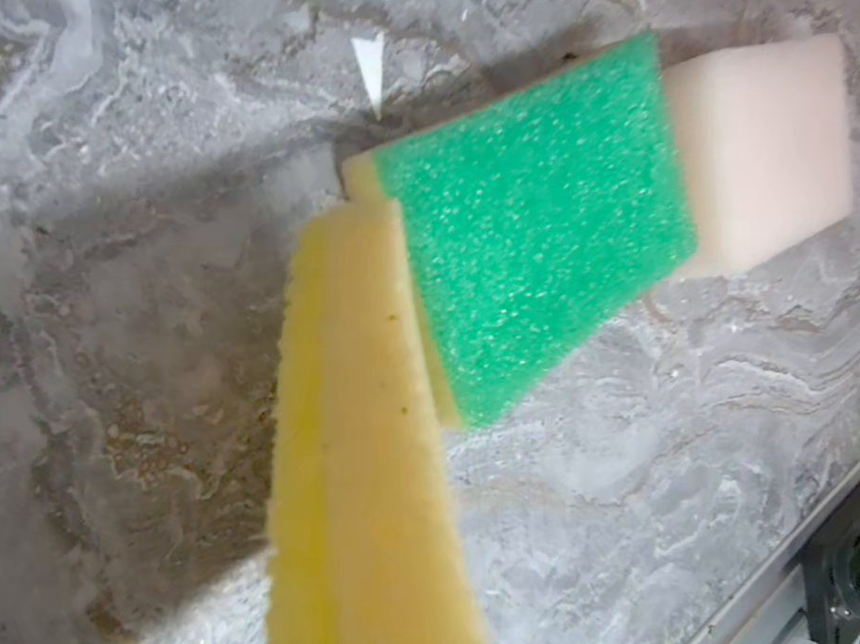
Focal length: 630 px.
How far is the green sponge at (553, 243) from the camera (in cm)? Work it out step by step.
Real size ≈ 6.6 cm
Edge pixels: (494, 104), (592, 333)
Size in pixels = √((592 − 494)² + (333 − 104)²) = 249 px
Depth = focal length × real size ÷ size in pixels = 630 × 6.6 ÷ 249 = 16.7 cm
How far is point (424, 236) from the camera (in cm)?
14.8
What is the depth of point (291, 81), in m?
0.147
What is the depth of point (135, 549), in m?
0.132
